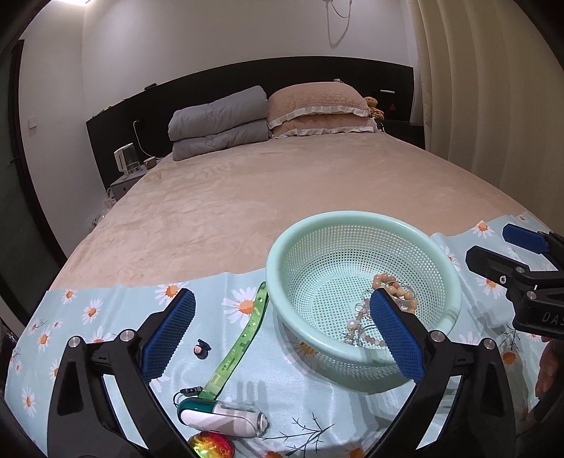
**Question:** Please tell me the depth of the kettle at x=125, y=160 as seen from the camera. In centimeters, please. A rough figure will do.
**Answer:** Roughly 125 cm.

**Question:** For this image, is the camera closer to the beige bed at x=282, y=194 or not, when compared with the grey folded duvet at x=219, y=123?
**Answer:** Yes

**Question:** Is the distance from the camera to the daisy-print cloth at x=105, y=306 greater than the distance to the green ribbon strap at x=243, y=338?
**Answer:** Yes

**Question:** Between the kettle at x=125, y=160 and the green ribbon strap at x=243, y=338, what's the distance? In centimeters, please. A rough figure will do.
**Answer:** That's roughly 165 cm.

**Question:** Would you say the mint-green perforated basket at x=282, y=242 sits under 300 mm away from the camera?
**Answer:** Yes

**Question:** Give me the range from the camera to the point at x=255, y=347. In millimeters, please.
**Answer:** Its depth is about 214 mm.

